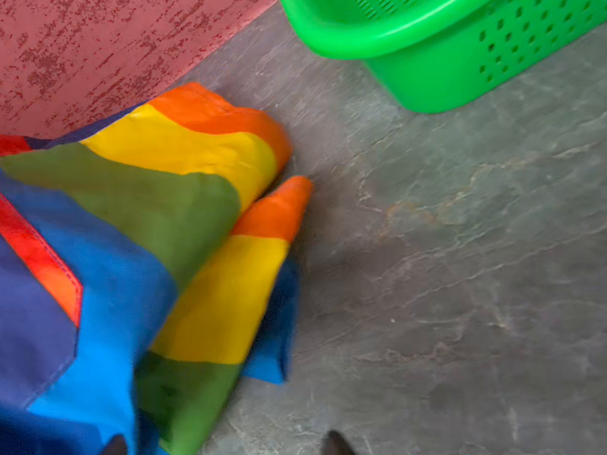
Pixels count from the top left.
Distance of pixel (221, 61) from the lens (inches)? approx. 16.6 inches
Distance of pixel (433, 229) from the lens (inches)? approx. 8.9 inches
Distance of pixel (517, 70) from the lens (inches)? approx. 9.2 inches
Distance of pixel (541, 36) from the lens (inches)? approx. 8.5 inches
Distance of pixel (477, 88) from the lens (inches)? approx. 9.2 inches
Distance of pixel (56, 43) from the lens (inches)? approx. 16.5 inches
